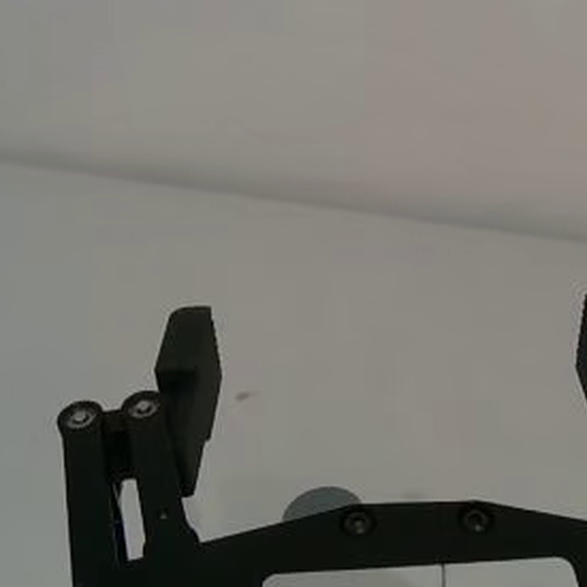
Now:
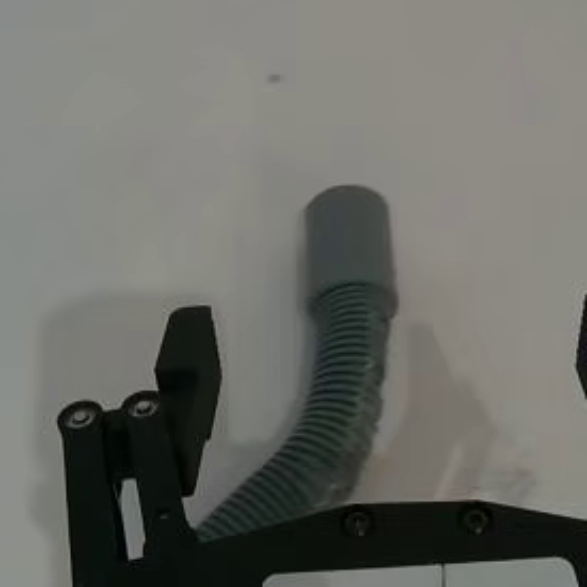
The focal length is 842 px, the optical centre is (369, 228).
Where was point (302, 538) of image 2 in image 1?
on the gripper
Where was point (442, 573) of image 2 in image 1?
on the gripper
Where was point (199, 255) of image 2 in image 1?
out of view
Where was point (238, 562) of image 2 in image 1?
on the gripper
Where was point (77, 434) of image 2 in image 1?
on the gripper
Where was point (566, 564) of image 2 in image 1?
on the gripper
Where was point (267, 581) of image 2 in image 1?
on the gripper
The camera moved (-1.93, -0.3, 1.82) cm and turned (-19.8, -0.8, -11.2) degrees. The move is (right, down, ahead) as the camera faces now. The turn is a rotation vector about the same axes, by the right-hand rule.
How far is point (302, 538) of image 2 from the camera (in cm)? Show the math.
Match in image 1: it moves with the camera, so can't triangulate
Depth ≈ 11.5 cm
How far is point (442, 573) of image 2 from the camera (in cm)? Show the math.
Match in image 1: it moves with the camera, so can't triangulate
Depth ≈ 10.8 cm
